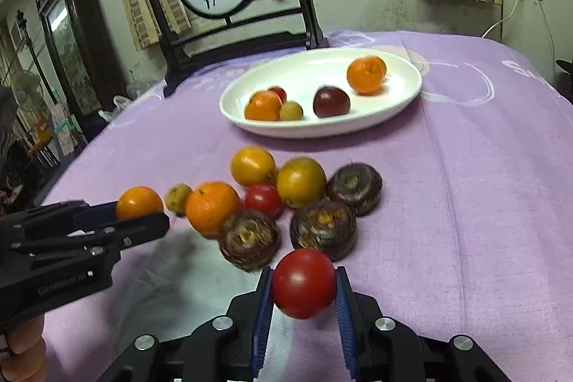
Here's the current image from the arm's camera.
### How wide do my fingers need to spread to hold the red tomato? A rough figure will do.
About 3 cm

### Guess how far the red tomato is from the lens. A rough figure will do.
About 10 cm

